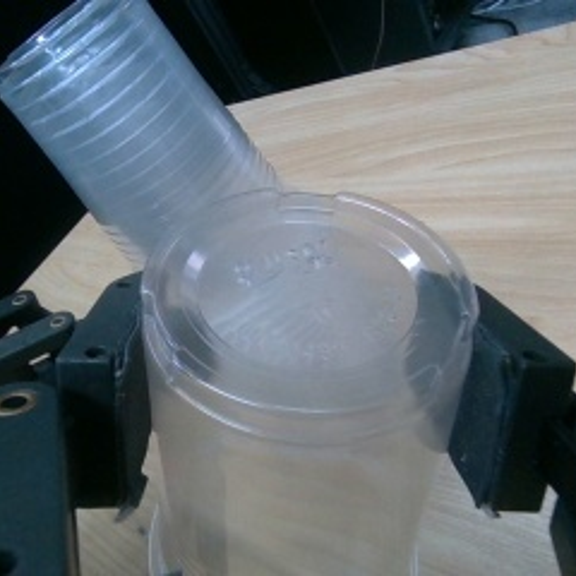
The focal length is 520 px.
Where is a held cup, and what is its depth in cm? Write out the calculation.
Position in the image: (126, 145)
Opposite edges: (64, 176), (199, 75)
Apparent size = √((199 - 64)² + (176 - 75)²) = 169 px
True size ≈ 4.9 cm
Depth = focal length · true size / apparent size = 520 · 4.9 / 169 = 15.1 cm
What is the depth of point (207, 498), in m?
0.086
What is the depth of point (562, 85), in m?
0.307
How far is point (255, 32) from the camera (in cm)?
145.6
